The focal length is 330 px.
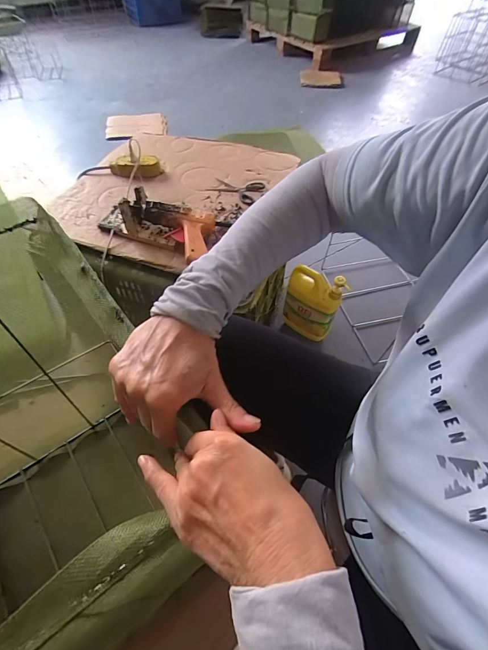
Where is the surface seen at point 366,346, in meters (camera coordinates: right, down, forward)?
(0.369, 0.063, 1.001)

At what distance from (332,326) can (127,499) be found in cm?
68.8

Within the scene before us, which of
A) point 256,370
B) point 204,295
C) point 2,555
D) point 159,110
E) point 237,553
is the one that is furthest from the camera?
point 159,110

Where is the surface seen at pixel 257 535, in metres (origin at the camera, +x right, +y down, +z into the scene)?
(0.007, 0.117, 0.182)

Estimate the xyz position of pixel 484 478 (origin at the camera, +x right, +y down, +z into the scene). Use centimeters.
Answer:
(15.5, 9.9, 21.8)

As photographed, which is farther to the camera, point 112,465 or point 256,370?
point 112,465

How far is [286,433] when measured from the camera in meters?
0.488

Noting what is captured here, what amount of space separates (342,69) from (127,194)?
2292 mm

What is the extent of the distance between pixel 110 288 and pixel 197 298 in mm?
542

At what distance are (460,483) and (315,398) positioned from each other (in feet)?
0.845

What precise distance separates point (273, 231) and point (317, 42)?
265.6 cm

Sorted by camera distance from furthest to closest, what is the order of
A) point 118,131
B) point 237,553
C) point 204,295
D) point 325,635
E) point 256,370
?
point 118,131 → point 256,370 → point 204,295 → point 237,553 → point 325,635

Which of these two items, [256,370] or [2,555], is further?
[2,555]

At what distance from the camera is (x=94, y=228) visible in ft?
2.427

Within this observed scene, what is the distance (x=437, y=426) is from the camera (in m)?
0.248

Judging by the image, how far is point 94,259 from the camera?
730 mm

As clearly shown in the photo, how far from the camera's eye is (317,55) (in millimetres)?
2139

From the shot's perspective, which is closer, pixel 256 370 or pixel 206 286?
pixel 206 286

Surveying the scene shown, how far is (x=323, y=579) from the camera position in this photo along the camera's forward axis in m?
0.165

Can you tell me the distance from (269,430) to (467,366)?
0.315m

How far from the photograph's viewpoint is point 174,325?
277mm

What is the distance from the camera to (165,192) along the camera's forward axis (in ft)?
2.719

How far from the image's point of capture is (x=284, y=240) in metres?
0.340
